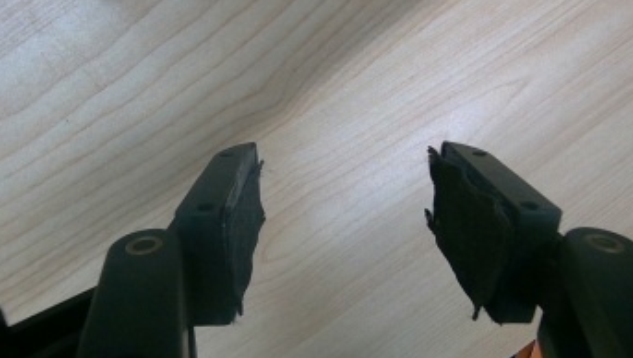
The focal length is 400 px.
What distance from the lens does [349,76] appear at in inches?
7.12

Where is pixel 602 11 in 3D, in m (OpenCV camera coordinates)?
(0.140, -0.082, 0.194)

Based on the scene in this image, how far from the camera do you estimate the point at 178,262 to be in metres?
0.071

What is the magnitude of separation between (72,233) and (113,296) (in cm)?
13.3

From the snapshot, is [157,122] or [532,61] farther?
[532,61]

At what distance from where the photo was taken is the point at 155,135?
0.566 ft

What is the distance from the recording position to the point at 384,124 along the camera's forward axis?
18.7 cm

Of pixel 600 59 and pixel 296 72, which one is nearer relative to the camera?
pixel 296 72

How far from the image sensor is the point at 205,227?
0.079 metres

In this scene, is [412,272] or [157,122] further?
[412,272]

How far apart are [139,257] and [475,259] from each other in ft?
0.233

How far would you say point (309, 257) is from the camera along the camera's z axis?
0.191 m

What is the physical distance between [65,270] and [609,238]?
196 mm

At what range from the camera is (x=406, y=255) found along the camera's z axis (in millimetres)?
199

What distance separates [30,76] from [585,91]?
0.833 ft

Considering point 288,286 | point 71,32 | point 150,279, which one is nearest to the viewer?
point 150,279

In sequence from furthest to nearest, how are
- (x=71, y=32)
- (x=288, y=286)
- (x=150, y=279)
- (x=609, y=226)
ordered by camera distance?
1. (x=609, y=226)
2. (x=288, y=286)
3. (x=71, y=32)
4. (x=150, y=279)

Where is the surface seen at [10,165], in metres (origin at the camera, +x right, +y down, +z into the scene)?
(-0.127, -0.006, 0.166)

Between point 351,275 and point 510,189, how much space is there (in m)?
0.123

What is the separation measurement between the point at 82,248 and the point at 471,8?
0.206m

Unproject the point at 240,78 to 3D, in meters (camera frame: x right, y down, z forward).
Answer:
(-0.033, -0.043, 0.174)

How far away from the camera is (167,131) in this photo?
0.567ft

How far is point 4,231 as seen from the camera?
6.67 inches
